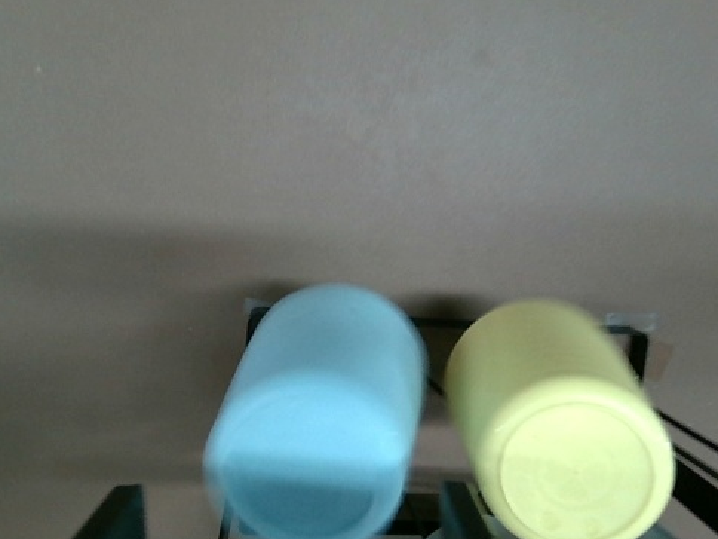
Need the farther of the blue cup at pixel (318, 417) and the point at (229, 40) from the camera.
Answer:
the point at (229, 40)
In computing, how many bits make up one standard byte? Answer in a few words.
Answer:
Eight bits
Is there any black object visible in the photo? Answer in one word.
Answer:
Yes
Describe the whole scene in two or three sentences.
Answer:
A light blue cup and a pale yellow cup sit side by side with their bases facing the camera, held on a black rack. Behind them is a plain greyish wall with soft shadows, and dark gripper-like parts show at the bottom edge. The image is slightly blurry.
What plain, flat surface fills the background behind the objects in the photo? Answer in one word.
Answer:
Wall
